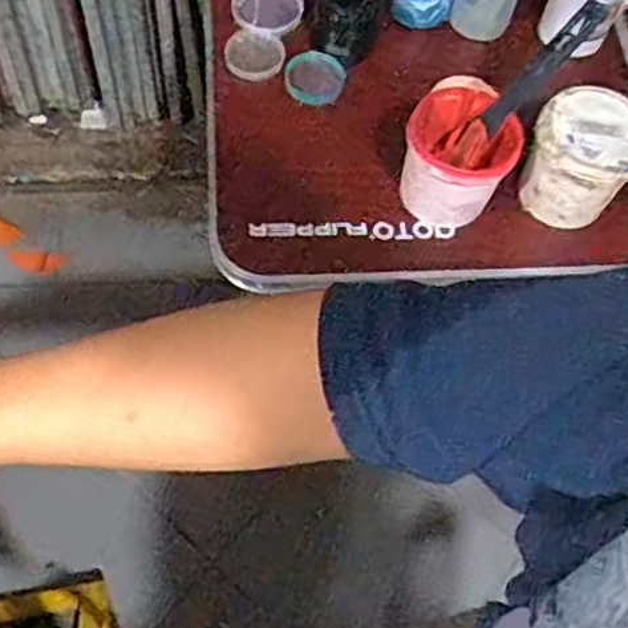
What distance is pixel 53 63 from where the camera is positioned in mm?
1624

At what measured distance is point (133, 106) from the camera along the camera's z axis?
1686 millimetres

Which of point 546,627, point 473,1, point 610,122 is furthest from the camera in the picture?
point 473,1

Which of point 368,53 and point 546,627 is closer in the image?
point 546,627

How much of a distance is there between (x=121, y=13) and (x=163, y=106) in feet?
0.824

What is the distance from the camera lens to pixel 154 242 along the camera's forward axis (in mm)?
1834

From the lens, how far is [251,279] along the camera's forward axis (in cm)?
98.7

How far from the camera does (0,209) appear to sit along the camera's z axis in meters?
1.760

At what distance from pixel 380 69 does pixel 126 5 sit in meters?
0.522

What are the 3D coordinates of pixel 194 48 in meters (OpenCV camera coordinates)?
(-0.234, -0.521, 1.585)

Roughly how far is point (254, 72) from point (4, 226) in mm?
890

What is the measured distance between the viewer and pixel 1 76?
5.284 ft

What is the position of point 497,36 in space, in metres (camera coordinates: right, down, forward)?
(0.261, -0.396, 1.173)

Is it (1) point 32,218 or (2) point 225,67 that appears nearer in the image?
(2) point 225,67

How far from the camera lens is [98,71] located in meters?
1.625

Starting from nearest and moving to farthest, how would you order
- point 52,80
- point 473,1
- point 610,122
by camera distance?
point 610,122, point 473,1, point 52,80

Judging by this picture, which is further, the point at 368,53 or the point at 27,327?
the point at 27,327

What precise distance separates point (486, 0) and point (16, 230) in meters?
1.143

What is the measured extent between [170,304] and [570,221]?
1.074 m

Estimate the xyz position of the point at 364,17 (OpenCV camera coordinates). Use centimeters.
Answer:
(7.1, -41.6, 114.5)

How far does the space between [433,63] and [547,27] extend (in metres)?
0.169

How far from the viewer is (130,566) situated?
60.42 inches

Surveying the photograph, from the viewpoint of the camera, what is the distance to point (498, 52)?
119.5 cm
